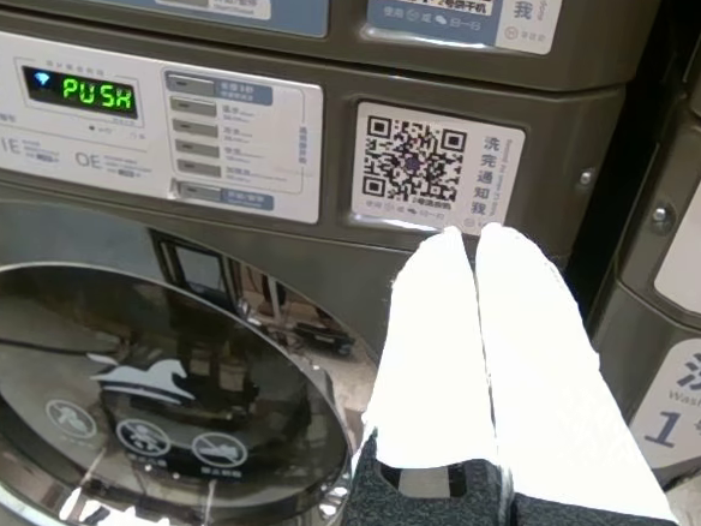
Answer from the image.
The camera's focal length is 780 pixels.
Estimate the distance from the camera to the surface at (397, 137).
47.6 centimetres
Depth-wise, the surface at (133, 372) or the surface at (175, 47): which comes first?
the surface at (175, 47)
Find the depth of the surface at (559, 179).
48.4 centimetres
